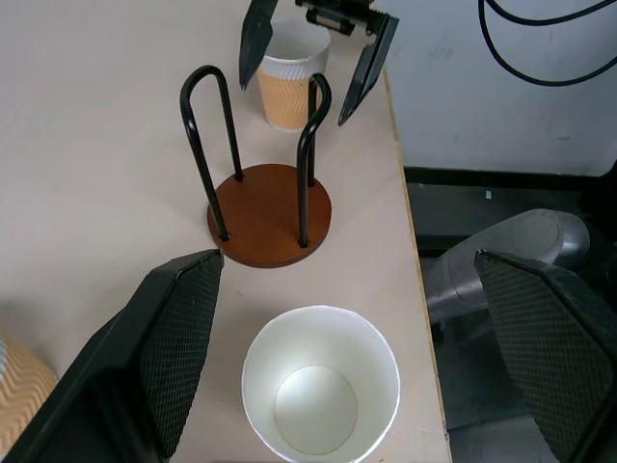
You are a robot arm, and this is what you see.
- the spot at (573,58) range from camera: 78 centimeters
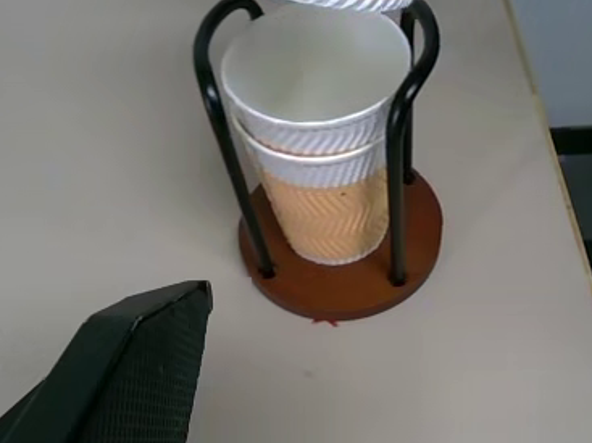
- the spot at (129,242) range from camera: 34 centimeters
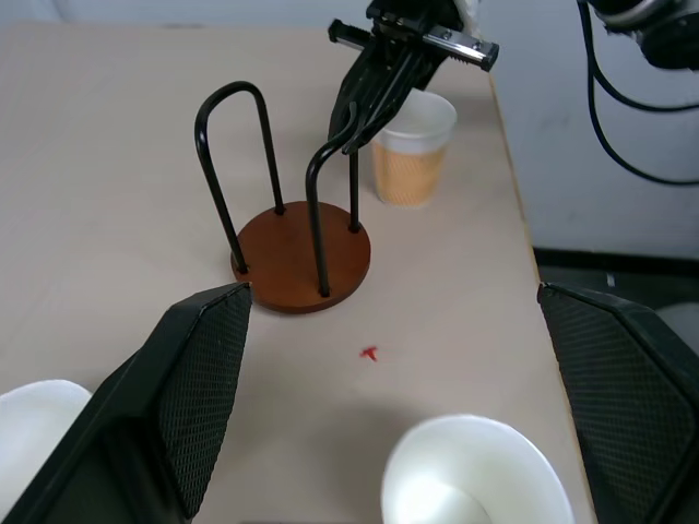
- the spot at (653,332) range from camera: 7 centimeters
